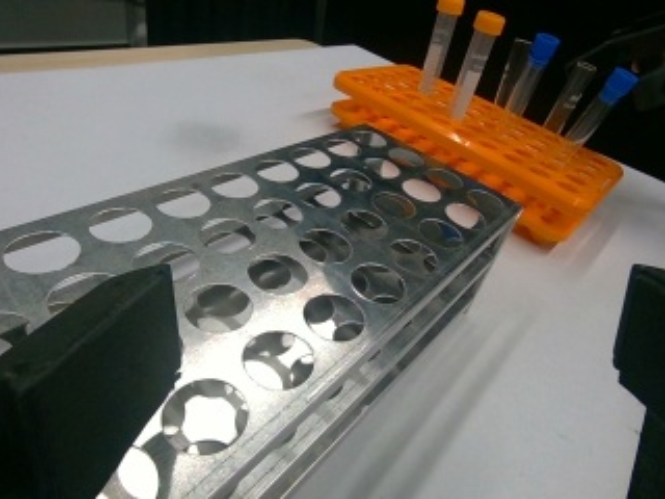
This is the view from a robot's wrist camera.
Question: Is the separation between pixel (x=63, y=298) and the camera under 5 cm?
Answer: no

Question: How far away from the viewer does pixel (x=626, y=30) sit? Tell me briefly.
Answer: That's 38.5 cm.

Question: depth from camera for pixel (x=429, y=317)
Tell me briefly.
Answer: I'd say 18.7 cm.

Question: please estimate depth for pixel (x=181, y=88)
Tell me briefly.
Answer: It's roughly 42.7 cm from the lens.

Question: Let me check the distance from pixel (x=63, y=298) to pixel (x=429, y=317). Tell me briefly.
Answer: approx 13.0 cm

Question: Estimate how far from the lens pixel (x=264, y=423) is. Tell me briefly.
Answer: Looks like 10.5 cm.

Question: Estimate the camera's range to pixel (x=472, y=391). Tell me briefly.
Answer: Estimated at 21.7 cm.

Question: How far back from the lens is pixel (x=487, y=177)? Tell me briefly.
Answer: Around 35.1 cm.

